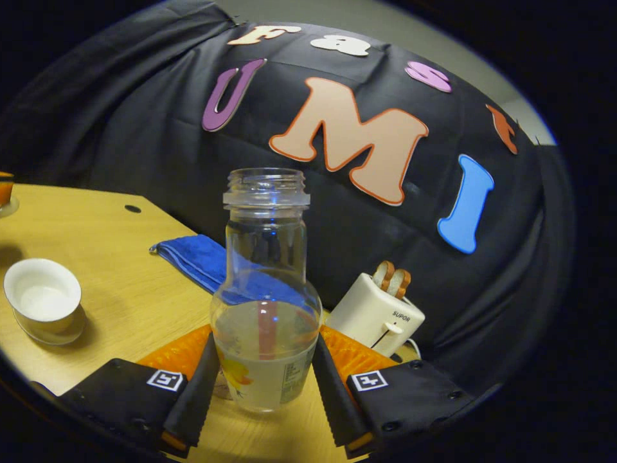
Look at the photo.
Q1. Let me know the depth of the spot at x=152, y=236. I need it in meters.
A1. 0.408 meters

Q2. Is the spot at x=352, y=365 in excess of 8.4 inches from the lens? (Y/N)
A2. N

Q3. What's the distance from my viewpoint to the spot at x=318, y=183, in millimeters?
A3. 494 millimeters

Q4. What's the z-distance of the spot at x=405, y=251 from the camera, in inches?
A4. 18.9 inches

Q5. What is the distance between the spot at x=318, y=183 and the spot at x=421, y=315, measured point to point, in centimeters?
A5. 39.4 centimeters

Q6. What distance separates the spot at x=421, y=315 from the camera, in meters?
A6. 0.268 meters

